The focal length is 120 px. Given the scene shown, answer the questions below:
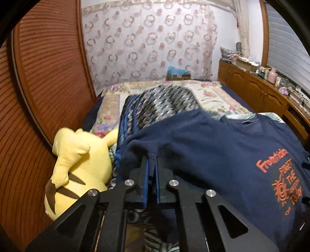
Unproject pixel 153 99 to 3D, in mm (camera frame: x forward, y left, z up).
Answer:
(254, -2, 68)

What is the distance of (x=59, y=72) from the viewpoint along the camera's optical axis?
472 millimetres

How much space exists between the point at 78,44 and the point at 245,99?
2.103 metres

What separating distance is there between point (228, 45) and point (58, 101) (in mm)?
2594

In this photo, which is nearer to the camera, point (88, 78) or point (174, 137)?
point (174, 137)

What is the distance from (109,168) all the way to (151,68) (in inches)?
69.33

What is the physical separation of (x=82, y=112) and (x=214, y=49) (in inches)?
86.90

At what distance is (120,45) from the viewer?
4.630 feet

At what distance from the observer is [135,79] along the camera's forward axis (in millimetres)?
1812

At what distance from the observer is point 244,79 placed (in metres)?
1.245

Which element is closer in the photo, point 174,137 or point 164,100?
point 174,137

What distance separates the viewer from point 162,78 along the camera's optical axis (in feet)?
6.067

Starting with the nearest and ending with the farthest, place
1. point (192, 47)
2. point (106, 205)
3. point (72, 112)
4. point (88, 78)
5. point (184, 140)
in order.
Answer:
point (106, 205) → point (184, 140) → point (72, 112) → point (88, 78) → point (192, 47)

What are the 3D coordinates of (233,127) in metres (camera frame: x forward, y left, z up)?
(0.271, -0.222, 0.008)

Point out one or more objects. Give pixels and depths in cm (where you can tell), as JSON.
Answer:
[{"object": "navy T-shirt", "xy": [213, 147], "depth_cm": 16.1}, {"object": "dark patterned cloth", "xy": [159, 104], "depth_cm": 24.2}, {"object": "floral bedcover", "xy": [213, 95], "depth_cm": 99.4}, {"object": "yellow plush toy", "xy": [77, 154], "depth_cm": 30.2}, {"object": "louvred wooden wardrobe", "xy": [48, 77]}]

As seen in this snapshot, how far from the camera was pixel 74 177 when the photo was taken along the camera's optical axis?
0.284 meters

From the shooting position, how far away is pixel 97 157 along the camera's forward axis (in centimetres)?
35.9

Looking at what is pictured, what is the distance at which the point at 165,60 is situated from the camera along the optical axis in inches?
65.81
